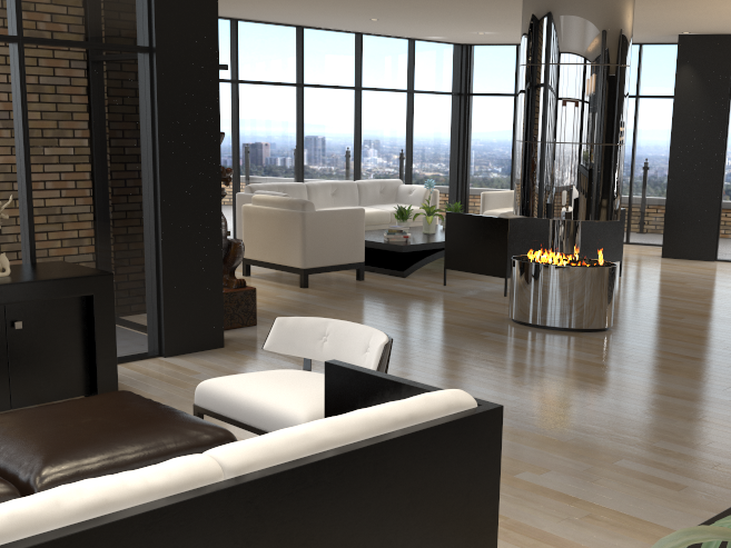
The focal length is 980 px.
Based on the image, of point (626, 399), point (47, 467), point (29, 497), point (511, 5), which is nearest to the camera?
point (29, 497)

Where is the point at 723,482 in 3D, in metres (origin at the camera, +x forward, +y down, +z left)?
(4.46, 0.98, -1.67)

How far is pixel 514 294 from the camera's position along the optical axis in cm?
805

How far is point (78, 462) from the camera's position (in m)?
3.38

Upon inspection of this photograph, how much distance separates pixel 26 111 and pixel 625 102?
432cm

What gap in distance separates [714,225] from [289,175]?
5333 mm

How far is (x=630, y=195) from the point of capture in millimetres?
13612

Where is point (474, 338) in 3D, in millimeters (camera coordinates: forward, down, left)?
(7496, 496, -838)

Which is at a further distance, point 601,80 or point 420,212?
point 420,212

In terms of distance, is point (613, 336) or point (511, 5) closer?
point (613, 336)

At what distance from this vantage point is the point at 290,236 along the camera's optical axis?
9.69m

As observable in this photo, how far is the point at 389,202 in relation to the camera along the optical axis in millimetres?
13243

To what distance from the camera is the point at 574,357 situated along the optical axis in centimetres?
692

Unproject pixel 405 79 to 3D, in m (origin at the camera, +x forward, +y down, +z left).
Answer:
(13.70, -2.67, -0.56)

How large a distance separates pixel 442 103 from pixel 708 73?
12.8 feet

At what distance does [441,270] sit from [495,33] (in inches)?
139

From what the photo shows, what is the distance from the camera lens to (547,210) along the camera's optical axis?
7.71m

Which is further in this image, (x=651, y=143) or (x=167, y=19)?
(x=651, y=143)

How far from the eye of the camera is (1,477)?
11.2ft

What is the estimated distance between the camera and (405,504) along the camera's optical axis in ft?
9.19

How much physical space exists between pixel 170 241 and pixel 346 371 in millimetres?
3437

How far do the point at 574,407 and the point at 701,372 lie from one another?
53.1 inches

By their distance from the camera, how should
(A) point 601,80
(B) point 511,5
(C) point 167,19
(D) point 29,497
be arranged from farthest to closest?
(B) point 511,5
(A) point 601,80
(C) point 167,19
(D) point 29,497
